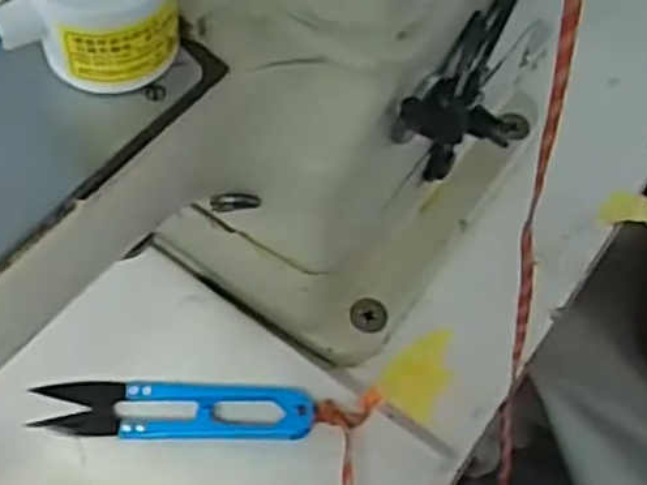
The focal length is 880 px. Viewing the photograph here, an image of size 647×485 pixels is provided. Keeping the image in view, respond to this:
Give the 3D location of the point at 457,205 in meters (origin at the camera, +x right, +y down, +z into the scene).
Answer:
(0.059, -0.016, 0.388)

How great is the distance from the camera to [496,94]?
41.5 cm

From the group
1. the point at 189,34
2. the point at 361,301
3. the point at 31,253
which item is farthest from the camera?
the point at 361,301

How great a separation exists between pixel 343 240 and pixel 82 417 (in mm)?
117

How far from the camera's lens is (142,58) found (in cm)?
22.0

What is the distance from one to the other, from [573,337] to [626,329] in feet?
0.118

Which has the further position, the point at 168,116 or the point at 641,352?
the point at 641,352

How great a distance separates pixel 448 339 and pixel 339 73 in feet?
0.517

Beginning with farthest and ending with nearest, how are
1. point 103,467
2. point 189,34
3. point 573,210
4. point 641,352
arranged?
point 641,352, point 573,210, point 103,467, point 189,34

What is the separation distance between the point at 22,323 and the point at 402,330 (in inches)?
7.21

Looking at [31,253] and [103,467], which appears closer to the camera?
[31,253]

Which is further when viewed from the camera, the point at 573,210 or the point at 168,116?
the point at 573,210

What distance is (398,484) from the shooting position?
32.3cm

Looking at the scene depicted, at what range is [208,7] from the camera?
0.243 meters

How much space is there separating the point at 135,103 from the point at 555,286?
0.749 ft

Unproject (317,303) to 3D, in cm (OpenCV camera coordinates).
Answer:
(-0.2, 2.4, 35.3)

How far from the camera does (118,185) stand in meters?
0.223

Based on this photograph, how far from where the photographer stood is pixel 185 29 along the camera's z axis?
24.1 centimetres

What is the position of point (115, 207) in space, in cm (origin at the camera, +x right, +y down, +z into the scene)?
(-5.4, -0.9, 22.9)

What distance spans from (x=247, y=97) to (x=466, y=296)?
0.166 metres

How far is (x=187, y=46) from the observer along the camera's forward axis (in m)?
0.239

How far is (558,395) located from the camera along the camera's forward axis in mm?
605

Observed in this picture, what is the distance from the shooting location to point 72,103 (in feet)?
0.742
